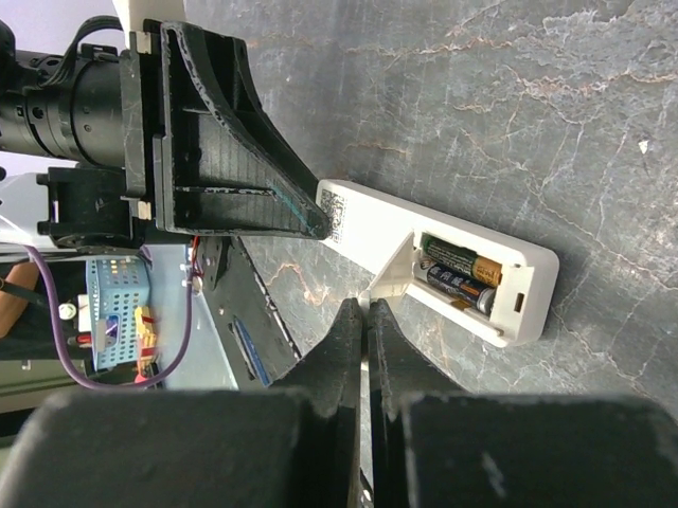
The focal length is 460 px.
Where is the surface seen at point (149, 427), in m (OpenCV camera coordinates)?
(-0.014, 0.012, 0.034)

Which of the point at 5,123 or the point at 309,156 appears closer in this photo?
the point at 5,123

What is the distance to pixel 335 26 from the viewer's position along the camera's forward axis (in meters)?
0.285

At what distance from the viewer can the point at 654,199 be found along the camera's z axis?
129 mm

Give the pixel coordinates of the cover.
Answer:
(396, 275)

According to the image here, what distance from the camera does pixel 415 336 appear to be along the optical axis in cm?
22.4

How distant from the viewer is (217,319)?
500mm

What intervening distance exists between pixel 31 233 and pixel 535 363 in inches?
17.54

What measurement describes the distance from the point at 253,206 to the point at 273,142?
0.148 ft

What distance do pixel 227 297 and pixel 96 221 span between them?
0.142m

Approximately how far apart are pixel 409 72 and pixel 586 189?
0.114m

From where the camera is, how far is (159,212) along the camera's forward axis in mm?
240

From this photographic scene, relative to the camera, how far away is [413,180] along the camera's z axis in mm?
224

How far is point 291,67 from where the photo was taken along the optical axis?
0.340 m

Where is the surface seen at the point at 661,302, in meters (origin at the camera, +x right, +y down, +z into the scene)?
(0.095, 0.014, 0.127)

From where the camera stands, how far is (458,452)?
1.22 inches

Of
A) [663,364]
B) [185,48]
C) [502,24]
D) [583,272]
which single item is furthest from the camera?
[185,48]

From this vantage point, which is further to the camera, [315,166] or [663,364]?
[315,166]
